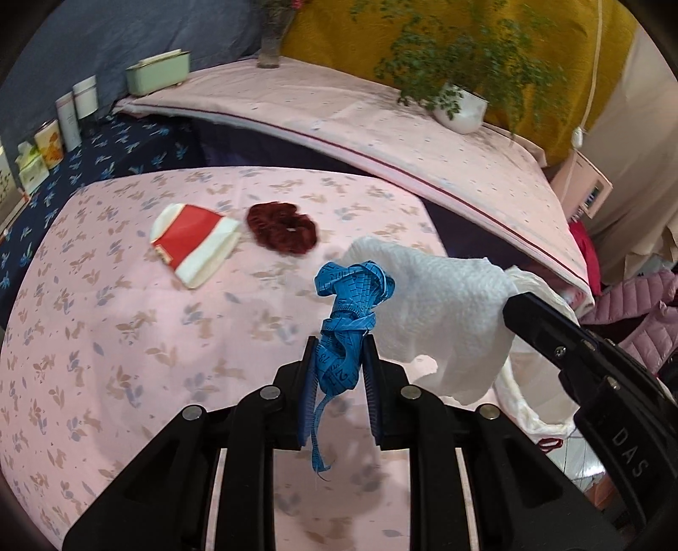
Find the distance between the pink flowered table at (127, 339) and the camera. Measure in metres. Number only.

0.188

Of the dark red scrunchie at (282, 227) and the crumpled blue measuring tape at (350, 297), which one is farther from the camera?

dark red scrunchie

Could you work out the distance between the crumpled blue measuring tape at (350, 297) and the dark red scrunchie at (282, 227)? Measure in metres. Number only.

0.181

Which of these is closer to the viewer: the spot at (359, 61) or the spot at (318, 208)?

spot at (318, 208)

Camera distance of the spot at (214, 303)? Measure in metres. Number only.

0.236

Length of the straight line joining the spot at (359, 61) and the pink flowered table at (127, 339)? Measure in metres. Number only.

1.149

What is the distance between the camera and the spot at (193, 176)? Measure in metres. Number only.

0.340

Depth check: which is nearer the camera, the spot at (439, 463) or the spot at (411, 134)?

spot at (439, 463)

